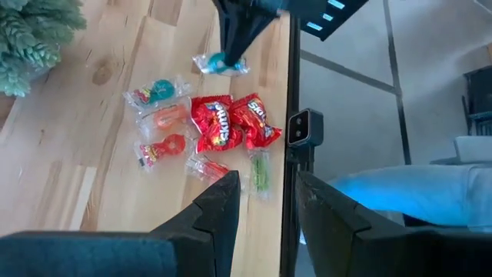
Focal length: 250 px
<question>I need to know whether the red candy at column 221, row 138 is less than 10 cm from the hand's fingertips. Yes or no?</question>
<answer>no</answer>
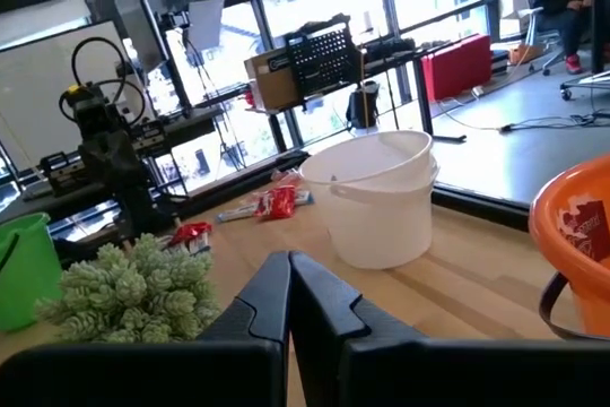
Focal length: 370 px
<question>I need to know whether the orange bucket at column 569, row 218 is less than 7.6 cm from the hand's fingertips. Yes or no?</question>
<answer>no</answer>
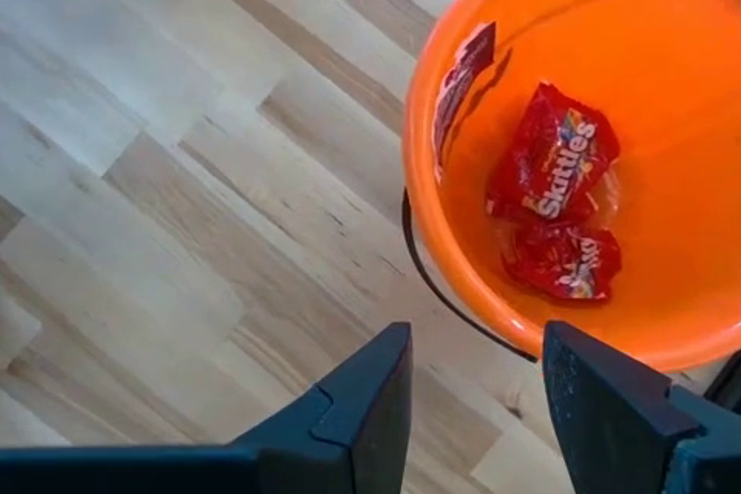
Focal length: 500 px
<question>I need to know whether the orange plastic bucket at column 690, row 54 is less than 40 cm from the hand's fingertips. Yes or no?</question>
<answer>yes</answer>
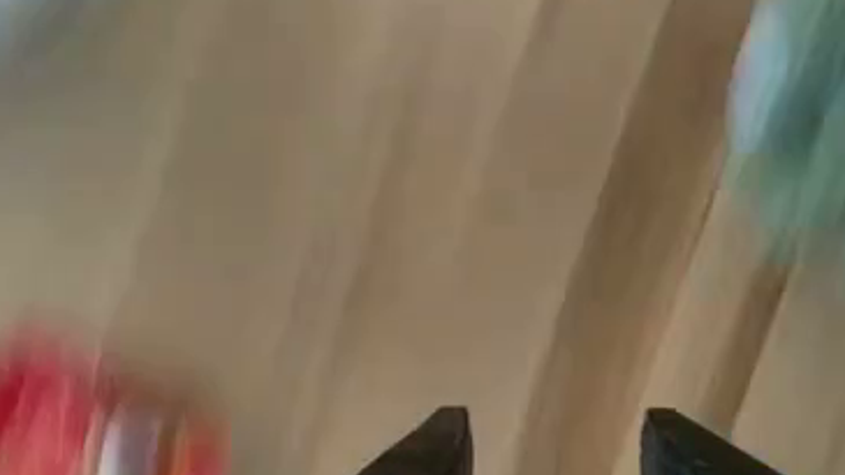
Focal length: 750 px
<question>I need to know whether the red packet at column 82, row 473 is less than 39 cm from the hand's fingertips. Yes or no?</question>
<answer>yes</answer>
